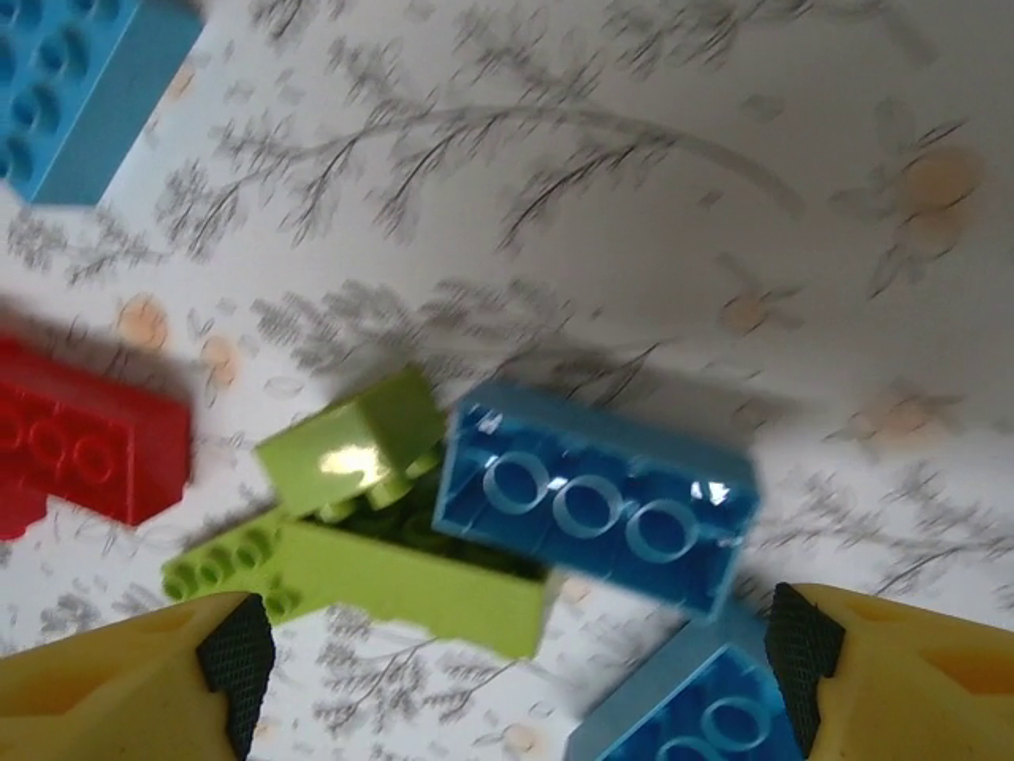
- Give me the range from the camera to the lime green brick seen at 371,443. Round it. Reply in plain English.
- The lime green brick seen at 371,443 sits 13 centimetres from the camera.
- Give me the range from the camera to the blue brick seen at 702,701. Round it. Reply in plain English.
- The blue brick seen at 702,701 sits 14 centimetres from the camera.
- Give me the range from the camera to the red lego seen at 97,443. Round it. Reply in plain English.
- The red lego seen at 97,443 sits 17 centimetres from the camera.
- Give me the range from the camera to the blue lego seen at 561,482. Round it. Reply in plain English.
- The blue lego seen at 561,482 sits 13 centimetres from the camera.
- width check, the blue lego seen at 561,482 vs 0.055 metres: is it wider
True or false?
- False.
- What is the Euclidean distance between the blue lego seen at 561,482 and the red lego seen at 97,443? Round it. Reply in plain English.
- Measured point to point, the blue lego seen at 561,482 and the red lego seen at 97,443 are 13 centimetres apart.
